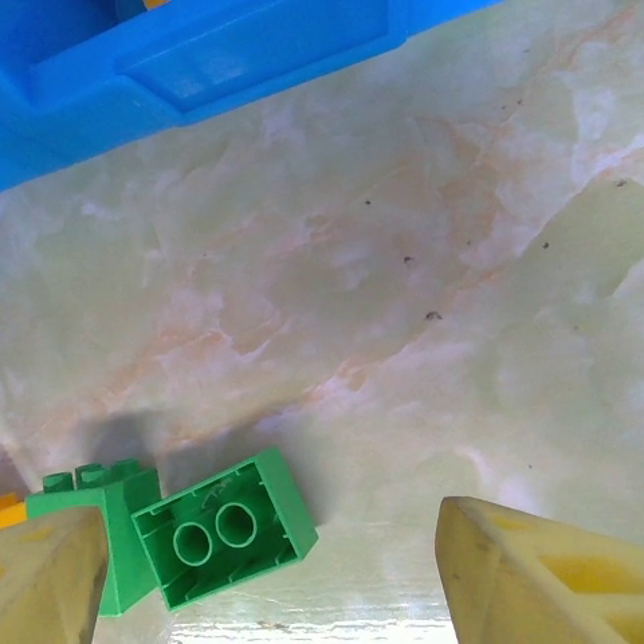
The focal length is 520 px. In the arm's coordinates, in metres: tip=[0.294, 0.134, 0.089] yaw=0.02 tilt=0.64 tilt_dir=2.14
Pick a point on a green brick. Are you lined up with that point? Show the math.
Green brick: pixel (224, 530)
Spot straight below the gripper: (359, 459)
Offset right in the image ≈ -0.036 m
Offset up in the image ≈ -0.019 m
Image right, in the arm's axes = (cos(yaw), sin(yaw)) = (cos(0.02), sin(0.02)) = (1.000, 0.020)
Image up, in the arm's axes = (-sin(yaw), cos(yaw)) = (-0.020, 1.000)
Move = offset right × image right + offset up × image up = -0.036 × (1.000, 0.020) + (-0.019) × (-0.020, 1.000) = (-0.036, -0.020) m
New position = tip + move = (0.294, 0.134) + (-0.036, -0.020) = (0.258, 0.114) m
Length of the move = √((-0.036)² + (-0.020)²) = 0.041 m
Lined up (within 0.02 m)? 0.041 ≥ 0.02, so no
